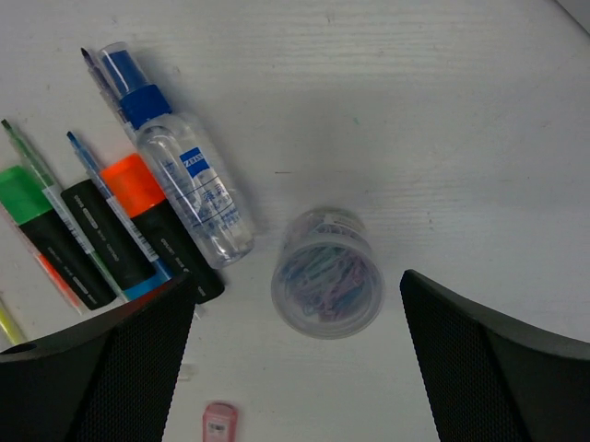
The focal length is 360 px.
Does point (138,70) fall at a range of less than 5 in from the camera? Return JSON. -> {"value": false}
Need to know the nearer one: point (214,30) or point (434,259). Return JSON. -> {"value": "point (214,30)"}
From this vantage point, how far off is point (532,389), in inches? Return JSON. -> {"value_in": 2.6}
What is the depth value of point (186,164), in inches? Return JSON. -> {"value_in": 7.7}
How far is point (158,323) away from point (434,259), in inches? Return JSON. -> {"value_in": 7.1}
